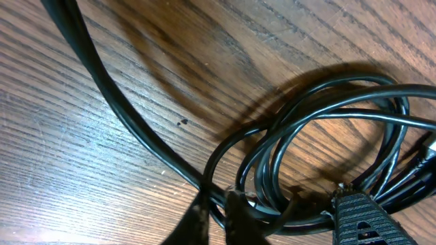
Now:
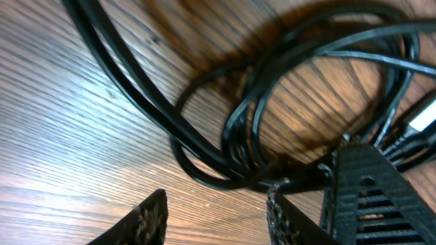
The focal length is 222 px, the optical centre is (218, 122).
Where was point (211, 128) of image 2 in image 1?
[230, 179]
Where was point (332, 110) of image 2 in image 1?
[337, 156]
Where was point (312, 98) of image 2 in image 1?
[318, 148]
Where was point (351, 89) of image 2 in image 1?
[352, 138]
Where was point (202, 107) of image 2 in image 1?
[224, 165]
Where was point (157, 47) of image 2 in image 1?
[185, 126]
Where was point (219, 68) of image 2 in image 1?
[236, 134]
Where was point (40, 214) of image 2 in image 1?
out of view
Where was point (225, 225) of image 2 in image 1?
out of view
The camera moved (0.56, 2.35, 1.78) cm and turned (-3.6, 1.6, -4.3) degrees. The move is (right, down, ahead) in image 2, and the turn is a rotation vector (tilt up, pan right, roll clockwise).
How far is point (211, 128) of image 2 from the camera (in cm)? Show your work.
Same point in image 1: (230, 179)
Lens distortion: small
Corrected for the turn = (230, 179) rotated by (3.6, -1.6, 4.3) degrees = (220, 165)
Parallax in y = 165 − 128 = 37 px
Pixels from centre = 165 − 122 = 43 px
Depth = (focal length × move down − pixels from centre × move ahead) / parallax = (222 × 2.35 − 43 × 1.78) / 37 = (521.7 − 76.54) / 37 = 445.16 / 37 = 12.0 cm
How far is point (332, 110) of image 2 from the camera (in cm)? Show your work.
Same point in image 1: (337, 156)
Lens distortion: small
Corrected for the turn = (337, 156) rotated by (3.6, -1.6, 4.3) degrees = (326, 150)
Parallax in y = 150 − 110 = 40 px
Pixels from centre = 150 − 122 = 28 px
Depth = (focal length × move down − pixels from centre × move ahead) / parallax = (222 × 2.35 − 28 × 1.78) / 40 = (521.7 − 49.84) / 40 = 471.86 / 40 = 11.8 cm
